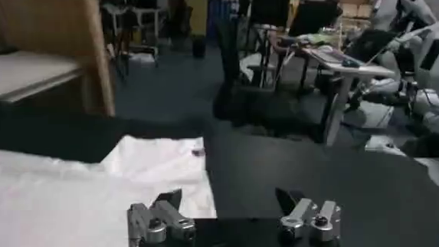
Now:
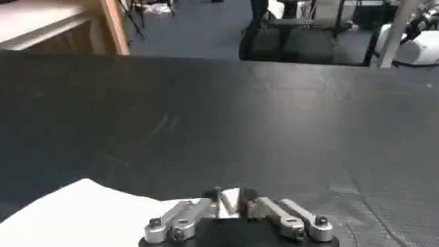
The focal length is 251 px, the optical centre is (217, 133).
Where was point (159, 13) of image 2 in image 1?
[143, 62]
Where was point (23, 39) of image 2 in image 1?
[22, 91]
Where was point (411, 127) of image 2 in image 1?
[307, 188]
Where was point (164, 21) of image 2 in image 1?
[147, 70]
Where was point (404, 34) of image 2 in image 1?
[348, 105]
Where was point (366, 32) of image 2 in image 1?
[324, 97]
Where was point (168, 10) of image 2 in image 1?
[152, 60]
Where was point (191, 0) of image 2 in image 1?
[175, 54]
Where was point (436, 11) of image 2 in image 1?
[369, 90]
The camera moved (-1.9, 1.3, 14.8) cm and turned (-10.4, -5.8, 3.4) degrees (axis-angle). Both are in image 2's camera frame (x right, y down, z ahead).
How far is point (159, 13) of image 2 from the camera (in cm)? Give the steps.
Same point in image 1: (143, 62)
Lens distortion: small
With the camera's turn undone = (143, 62) rotated by (10.4, 5.8, -3.4) degrees = (160, 16)
Parallax in y = 16 − 13 = 3 px, too small to triangulate
Depth ≈ 426.7 cm
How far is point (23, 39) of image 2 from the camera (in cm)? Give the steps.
Same point in image 1: (22, 91)
Lens distortion: small
With the camera's turn undone = (22, 91) rotated by (10.4, 5.8, -3.4) degrees = (50, 58)
Parallax in x = 50 − 23 = 27 px
Pixels from centre = 50 − 217 = -167 px
Depth = (focal length × move right − pixels from centre × move ahead) / parallax = (251 × (-1.9) − (-167) × 14.8) / 27 = (-476.9 − (-2471.6)) / 27 = 1994.7 / 27 = 73.9 cm
